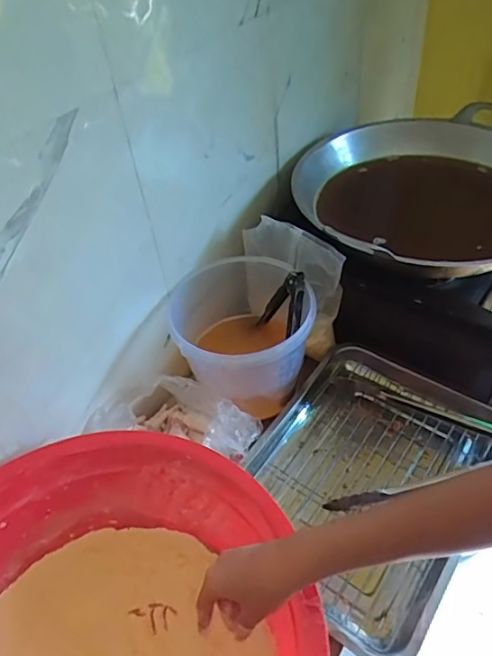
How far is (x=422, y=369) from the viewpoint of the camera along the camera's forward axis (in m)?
0.77

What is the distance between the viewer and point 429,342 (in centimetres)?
73.2

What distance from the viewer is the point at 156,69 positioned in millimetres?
584

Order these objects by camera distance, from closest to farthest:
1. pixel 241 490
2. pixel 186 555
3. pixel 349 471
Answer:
pixel 241 490 → pixel 186 555 → pixel 349 471

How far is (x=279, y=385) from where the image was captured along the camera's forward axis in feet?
2.47

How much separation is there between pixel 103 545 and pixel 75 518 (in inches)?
1.99

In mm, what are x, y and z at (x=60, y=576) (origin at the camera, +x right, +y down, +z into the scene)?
(-229, 306, 625)

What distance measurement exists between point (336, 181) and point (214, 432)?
49.4cm

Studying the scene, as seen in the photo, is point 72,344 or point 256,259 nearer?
point 72,344

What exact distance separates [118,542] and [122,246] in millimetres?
382

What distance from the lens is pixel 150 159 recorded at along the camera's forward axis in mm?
620

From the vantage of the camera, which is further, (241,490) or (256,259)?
(256,259)

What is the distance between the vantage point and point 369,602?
602 mm

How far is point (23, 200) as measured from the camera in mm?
494

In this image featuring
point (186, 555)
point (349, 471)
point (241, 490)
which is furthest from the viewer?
point (349, 471)

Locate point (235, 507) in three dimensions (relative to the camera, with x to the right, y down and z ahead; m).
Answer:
(-0.012, 0.203, 0.572)

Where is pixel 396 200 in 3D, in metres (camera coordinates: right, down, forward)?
(0.274, -0.232, 0.921)

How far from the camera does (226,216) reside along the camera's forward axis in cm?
78.1

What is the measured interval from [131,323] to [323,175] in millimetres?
425

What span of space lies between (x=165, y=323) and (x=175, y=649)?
417 millimetres

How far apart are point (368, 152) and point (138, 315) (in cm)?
53.3

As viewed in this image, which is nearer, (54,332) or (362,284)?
(54,332)

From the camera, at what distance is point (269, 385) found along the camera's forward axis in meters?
0.75
